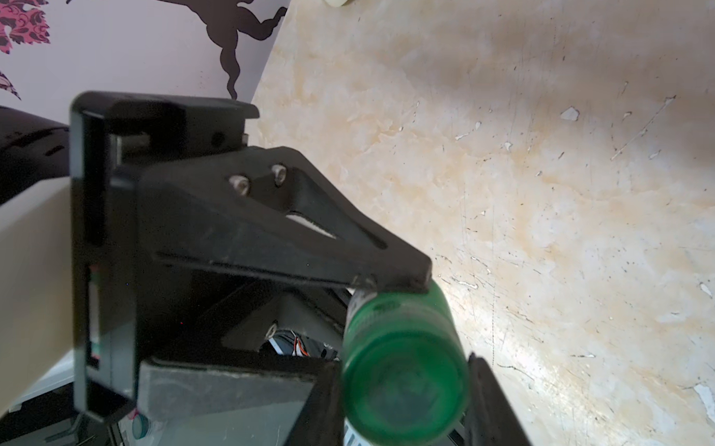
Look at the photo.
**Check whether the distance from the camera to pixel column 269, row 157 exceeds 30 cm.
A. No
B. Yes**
A

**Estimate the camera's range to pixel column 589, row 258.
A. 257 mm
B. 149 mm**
A

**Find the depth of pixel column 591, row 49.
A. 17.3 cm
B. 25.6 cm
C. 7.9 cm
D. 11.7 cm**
B

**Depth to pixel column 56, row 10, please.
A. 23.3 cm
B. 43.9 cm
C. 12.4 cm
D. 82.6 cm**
B

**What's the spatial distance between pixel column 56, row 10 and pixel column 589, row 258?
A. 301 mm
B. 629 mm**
B

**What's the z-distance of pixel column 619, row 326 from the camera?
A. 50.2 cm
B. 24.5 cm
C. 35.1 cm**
B

